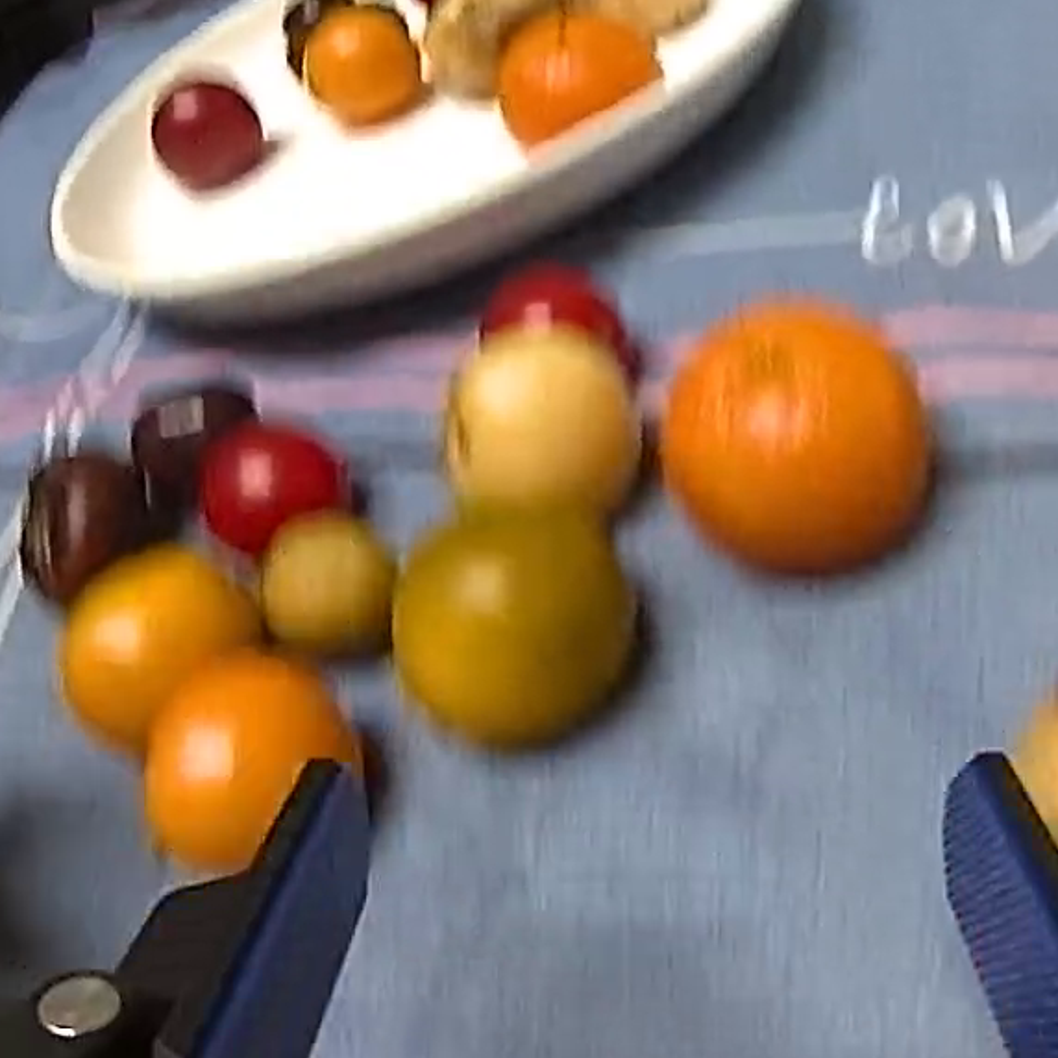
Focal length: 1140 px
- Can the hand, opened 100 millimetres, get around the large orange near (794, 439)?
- Yes.
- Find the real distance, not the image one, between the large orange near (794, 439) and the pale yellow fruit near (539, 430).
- ~4.6 centimetres
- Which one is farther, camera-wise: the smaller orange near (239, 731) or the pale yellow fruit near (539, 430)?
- The pale yellow fruit is further away.
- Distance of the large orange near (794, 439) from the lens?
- About 17.5 centimetres.
